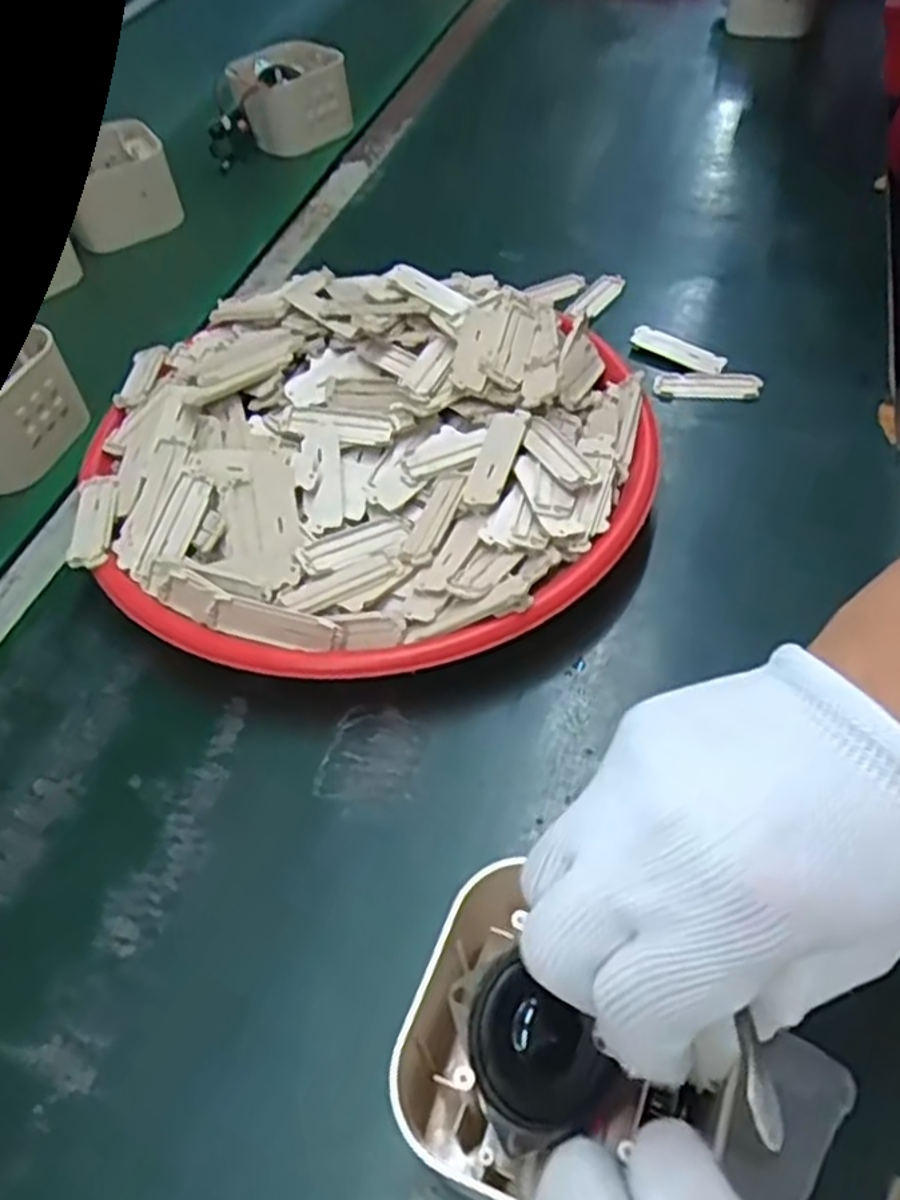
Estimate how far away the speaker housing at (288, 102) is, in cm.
76.6
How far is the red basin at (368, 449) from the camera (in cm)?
45.4
